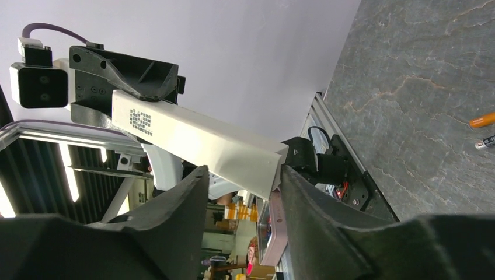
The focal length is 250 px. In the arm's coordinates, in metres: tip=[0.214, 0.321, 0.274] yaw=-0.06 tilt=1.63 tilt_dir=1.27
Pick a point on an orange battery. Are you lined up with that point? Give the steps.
Orange battery: at (485, 119)
Where the gripper would land if lowered straight down: (246, 170)
Error right in the picture: about 0.022 m
Error up in the picture: about 0.115 m
Picture right, in the arm's axes = (cos(yaw), sin(yaw)) = (cos(-0.06), sin(-0.06)) = (0.998, -0.060)
Picture up, in the arm's axes = (-sin(yaw), cos(yaw)) = (0.060, 0.998)
Move = error right * picture right + error up * picture up = 0.022 * (0.998, -0.060) + 0.115 * (0.060, 0.998) = (0.029, 0.113) m
New position = tip + move = (0.214, 0.321) + (0.029, 0.113) = (0.243, 0.434) m
Length of the move = sqrt(0.029^2 + 0.113^2) = 0.117 m
Lined up (within 0.02 m)? 0.117 >= 0.02, so no
